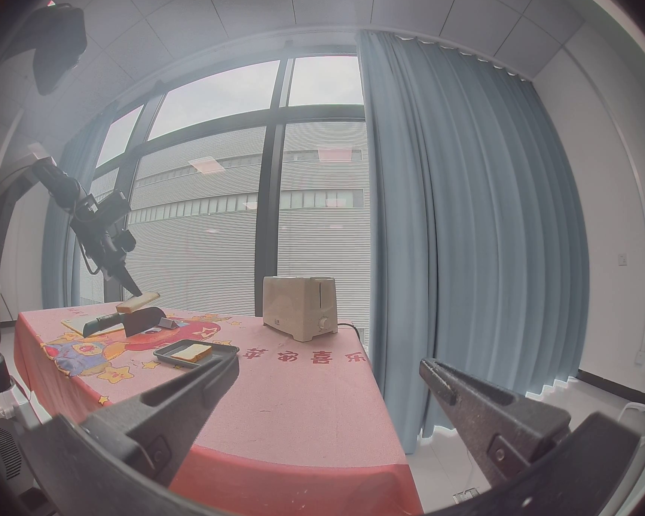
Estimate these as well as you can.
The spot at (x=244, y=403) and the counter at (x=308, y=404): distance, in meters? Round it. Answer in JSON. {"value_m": 0.08}
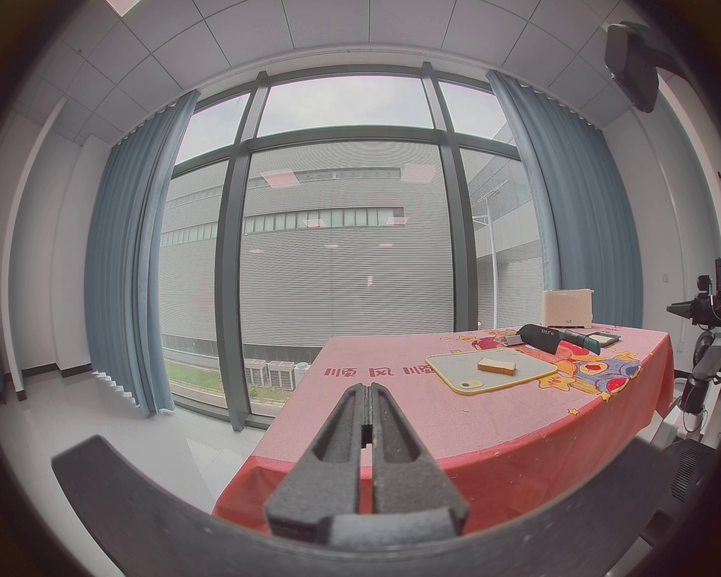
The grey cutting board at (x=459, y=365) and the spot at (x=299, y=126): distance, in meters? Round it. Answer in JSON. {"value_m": 1.72}
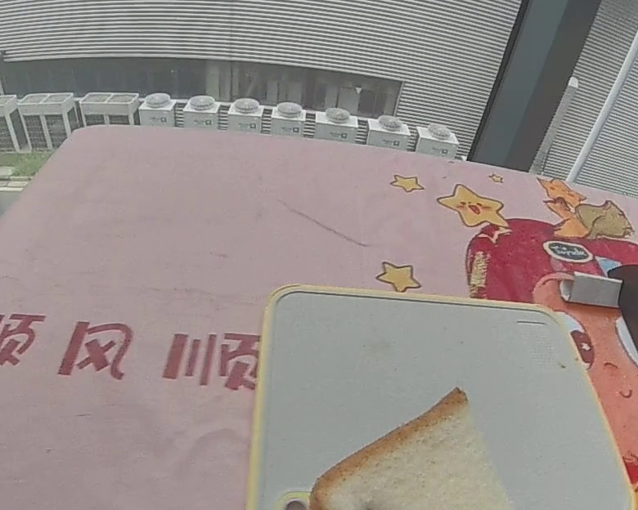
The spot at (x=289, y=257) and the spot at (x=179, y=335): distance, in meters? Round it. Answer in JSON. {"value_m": 0.12}
